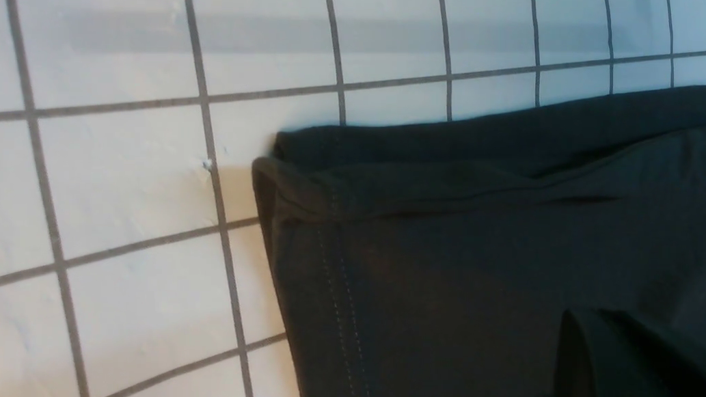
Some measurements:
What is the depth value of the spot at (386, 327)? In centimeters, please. 22.0 cm
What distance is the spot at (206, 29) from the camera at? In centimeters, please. 18.7 cm
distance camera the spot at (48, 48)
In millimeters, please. 167 mm
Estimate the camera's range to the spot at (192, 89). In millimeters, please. 186 mm
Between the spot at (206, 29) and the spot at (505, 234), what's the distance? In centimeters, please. 13.8 cm
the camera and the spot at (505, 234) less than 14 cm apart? no
